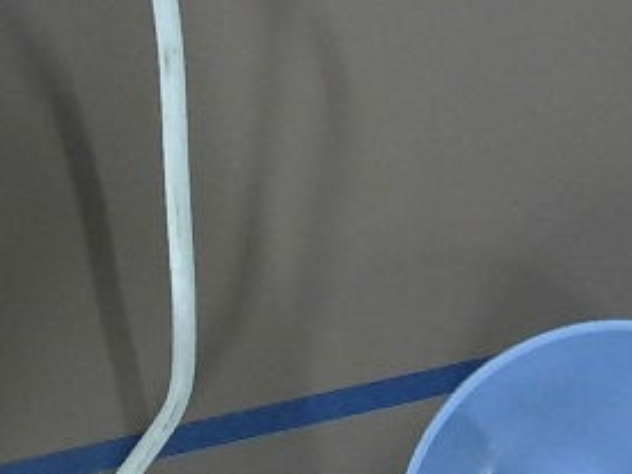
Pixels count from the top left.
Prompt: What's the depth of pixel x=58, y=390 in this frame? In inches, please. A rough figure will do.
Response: 14 in

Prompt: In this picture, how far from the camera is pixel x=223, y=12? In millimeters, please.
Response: 359 mm

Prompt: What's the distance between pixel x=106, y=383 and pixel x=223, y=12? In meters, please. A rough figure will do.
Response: 0.13 m

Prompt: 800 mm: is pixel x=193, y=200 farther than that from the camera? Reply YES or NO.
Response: NO

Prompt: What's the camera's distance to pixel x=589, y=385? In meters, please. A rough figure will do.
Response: 0.36 m

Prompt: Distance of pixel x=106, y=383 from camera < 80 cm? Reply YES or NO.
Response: YES

